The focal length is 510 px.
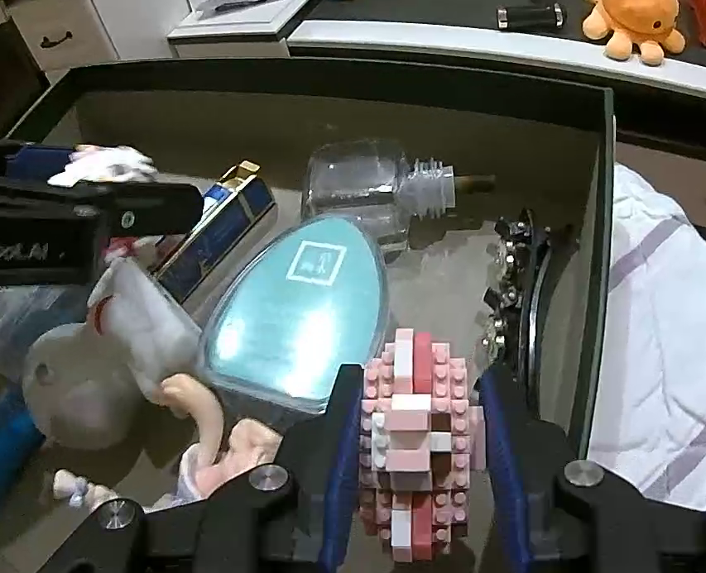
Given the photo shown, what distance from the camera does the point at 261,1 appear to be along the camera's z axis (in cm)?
95.2

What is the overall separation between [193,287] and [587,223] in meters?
0.155

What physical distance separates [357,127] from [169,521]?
169 mm

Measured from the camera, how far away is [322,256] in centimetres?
16.1

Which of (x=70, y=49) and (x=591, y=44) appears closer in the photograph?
(x=591, y=44)

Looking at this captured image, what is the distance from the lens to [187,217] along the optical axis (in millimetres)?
178

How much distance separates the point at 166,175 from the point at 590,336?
0.218 metres

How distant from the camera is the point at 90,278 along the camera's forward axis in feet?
0.398

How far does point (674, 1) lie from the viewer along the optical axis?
25.28 inches

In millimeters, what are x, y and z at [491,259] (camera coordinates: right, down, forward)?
(52, -10, 187)

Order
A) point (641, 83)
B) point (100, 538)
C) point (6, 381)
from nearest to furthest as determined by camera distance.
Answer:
point (100, 538) < point (6, 381) < point (641, 83)

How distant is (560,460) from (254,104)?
0.193 metres

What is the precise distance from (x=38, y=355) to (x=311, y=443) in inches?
4.12

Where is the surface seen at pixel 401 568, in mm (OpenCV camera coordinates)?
(12, 86, 137)

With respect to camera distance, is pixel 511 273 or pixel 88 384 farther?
pixel 511 273

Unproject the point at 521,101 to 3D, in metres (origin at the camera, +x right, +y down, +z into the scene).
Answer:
(0.060, -0.067, 0.169)

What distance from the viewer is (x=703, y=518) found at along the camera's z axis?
2.54 inches

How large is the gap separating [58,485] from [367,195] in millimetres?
140

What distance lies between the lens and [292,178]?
22.8 cm

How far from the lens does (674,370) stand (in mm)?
148

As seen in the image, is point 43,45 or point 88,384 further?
point 43,45

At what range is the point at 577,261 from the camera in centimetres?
17.2

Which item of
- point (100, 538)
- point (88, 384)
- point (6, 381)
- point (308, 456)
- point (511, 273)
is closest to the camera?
point (100, 538)
